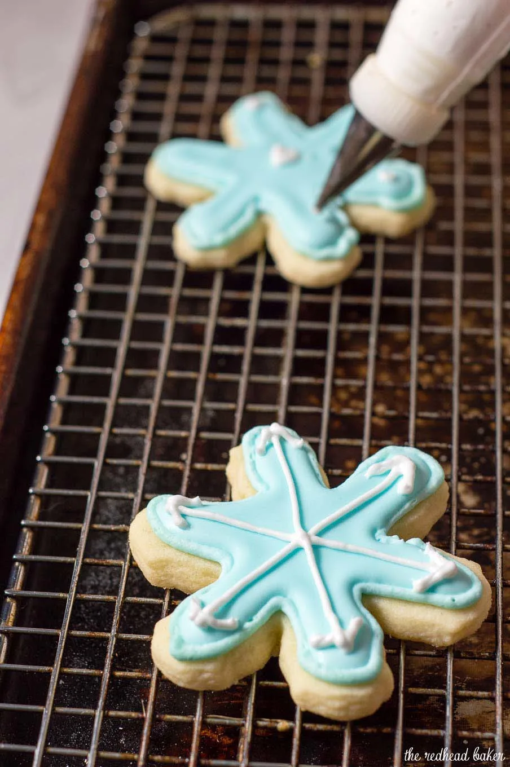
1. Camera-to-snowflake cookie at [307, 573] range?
approximately 31.4 cm
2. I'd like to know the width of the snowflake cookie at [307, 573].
approximately 7.9 cm
